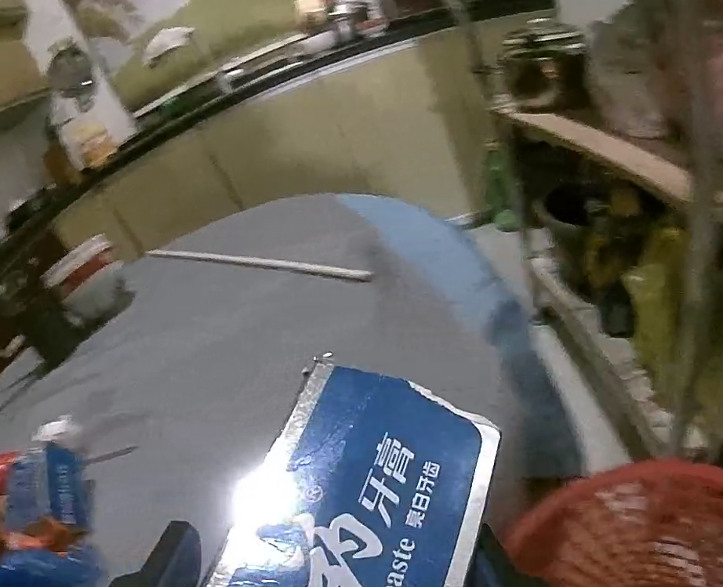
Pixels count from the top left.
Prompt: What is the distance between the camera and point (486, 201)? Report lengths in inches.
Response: 67 inches

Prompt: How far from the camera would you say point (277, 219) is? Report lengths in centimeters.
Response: 69 centimeters

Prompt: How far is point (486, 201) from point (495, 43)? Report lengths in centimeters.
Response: 58 centimeters

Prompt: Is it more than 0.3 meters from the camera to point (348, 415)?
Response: no

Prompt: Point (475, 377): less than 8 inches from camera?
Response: no

